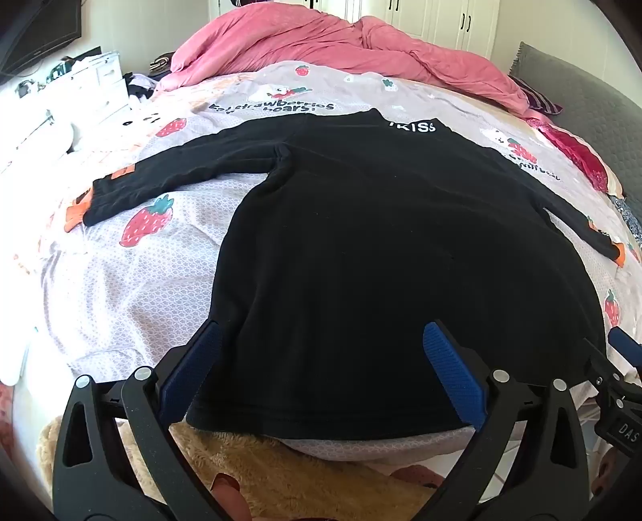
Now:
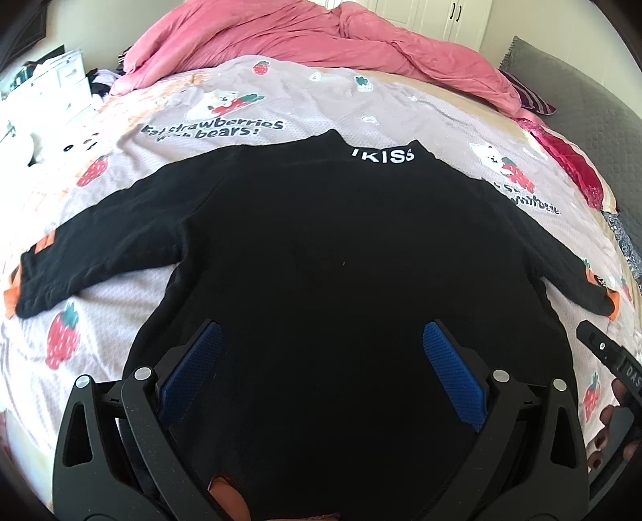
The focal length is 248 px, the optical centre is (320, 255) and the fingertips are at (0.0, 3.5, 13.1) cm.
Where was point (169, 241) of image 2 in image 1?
[267, 155]
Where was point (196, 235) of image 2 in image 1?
[290, 153]
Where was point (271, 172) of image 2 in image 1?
[334, 129]
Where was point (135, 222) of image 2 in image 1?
[229, 149]
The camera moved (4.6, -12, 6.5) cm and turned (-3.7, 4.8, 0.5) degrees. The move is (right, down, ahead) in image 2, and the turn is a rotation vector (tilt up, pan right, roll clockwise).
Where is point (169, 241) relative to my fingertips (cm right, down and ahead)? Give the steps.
Match in image 1: (267, 155)
Lens distortion: too large to triangulate
Estimated depth ≈ 18.6 cm
Right of the camera ≈ -13.1 cm
Down from the camera ≈ -1.3 cm
From the fingertips = (right, down, depth) − fingertips = (-13.1, -1.3, 18.6) − (0.0, 3.5, 13.1) = (-13.1, -4.8, 5.5) cm
If I closed now, would that point be between the fingertips? no
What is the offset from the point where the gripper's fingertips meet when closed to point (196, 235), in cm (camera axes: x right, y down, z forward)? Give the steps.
Match in image 1: (290, 153)
Lens distortion: too large to triangulate
Estimated depth ≈ 18.8 cm
Right of the camera ≈ -10.4 cm
Down from the camera ≈ -1.7 cm
From the fingertips = (right, down, depth) − fingertips = (-10.4, -1.7, 18.8) − (0.0, 3.5, 13.1) = (-10.4, -5.2, 5.7) cm
If I closed now, would that point be between the fingertips? no
